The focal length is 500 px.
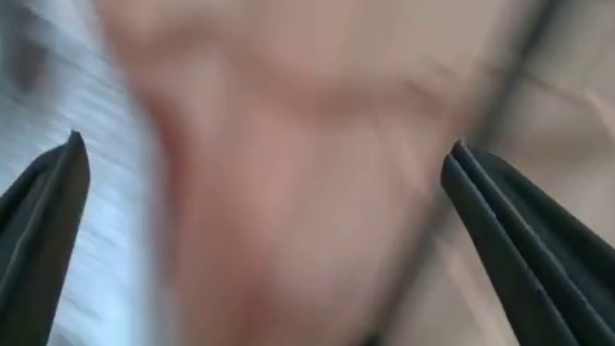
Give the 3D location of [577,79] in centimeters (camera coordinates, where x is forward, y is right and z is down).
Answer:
(53.7, 26.2, -9.2)

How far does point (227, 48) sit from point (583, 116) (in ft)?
1.229

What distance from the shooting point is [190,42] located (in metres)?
0.484

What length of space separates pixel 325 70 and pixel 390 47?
0.210 ft

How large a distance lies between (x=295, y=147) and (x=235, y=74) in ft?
0.345

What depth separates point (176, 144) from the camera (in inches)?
21.74

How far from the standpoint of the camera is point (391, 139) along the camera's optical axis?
21.46 inches

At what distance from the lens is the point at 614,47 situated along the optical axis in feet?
1.703

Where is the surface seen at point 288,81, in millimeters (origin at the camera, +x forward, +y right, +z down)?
(512, -21, -93)

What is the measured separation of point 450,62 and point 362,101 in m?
0.088

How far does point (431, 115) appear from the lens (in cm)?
52.4

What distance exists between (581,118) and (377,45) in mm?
239

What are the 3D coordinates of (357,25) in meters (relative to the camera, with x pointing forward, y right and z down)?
(0.481, 0.045, -0.137)

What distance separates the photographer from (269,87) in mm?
515

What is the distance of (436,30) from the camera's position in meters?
0.479

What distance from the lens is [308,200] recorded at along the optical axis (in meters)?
0.594

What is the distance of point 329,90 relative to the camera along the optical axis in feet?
1.695

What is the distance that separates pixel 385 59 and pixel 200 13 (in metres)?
0.182
